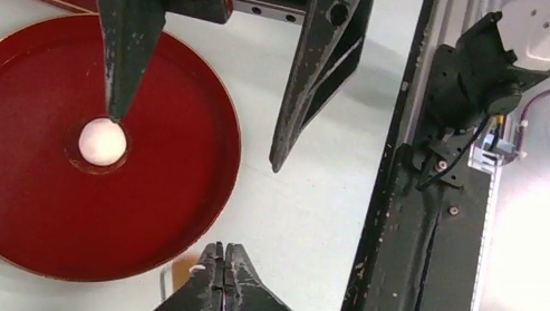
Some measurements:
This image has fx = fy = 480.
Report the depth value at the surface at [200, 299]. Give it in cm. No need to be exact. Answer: Around 10 cm.
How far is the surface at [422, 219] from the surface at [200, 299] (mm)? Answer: Around 509 mm.
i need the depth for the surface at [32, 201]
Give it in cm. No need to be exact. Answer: Around 46 cm.
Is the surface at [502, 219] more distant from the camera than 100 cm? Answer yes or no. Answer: No.
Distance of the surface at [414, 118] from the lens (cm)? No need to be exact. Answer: Around 62 cm.
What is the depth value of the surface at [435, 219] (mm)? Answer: Around 574 mm.
